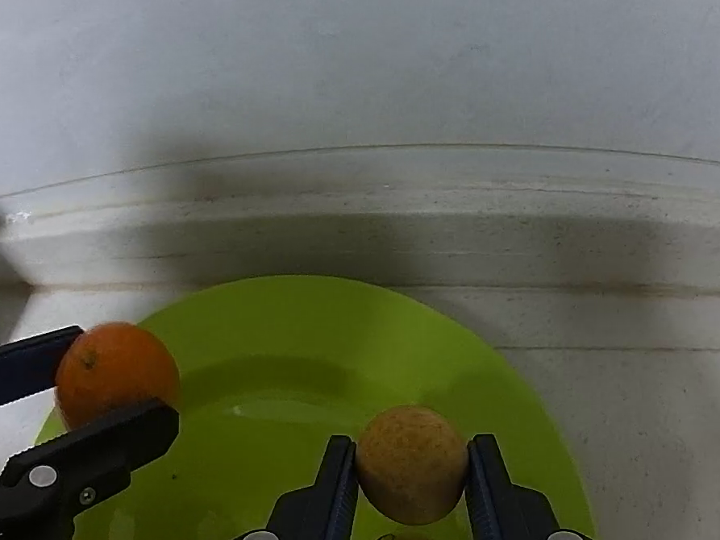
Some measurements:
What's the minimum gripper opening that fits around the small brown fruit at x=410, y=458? 2.6 cm
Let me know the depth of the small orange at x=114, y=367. 12.6 cm
